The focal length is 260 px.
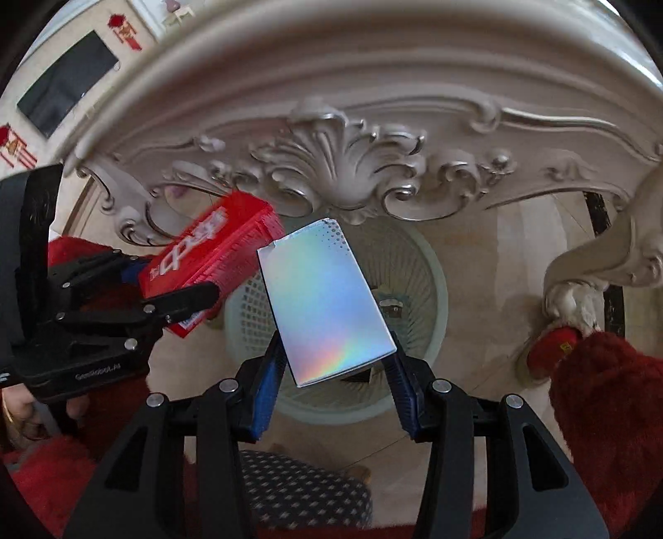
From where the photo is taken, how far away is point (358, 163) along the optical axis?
161 millimetres

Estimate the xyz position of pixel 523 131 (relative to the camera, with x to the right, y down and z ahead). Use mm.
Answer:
(116, -87, 106)

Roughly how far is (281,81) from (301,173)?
0.082 m

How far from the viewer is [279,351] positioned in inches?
3.94

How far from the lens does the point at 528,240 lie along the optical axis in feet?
1.439

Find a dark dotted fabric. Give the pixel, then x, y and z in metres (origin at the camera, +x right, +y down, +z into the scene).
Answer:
(298, 489), at (-0.044, 0.260, 0.219)

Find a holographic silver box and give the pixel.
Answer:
(323, 302)

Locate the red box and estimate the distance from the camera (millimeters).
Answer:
[207,257], 142 millimeters

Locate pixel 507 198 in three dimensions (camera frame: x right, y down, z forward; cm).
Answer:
(13.9, -6.0, 16.5)

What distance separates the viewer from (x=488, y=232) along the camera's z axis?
0.470 meters

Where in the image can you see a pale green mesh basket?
(431,290)

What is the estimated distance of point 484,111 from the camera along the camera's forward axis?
0.101m

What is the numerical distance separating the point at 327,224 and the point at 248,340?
0.731 feet

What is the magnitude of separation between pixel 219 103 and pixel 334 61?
79 mm

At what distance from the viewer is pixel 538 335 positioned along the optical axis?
0.367 m

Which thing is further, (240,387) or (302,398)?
(302,398)

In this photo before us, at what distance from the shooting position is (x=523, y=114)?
9.4 centimetres

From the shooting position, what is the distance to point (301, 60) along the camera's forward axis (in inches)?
3.56

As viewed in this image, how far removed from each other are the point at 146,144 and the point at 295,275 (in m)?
0.222

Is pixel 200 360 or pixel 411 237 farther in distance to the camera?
pixel 200 360

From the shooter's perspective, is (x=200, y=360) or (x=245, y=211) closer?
(x=245, y=211)
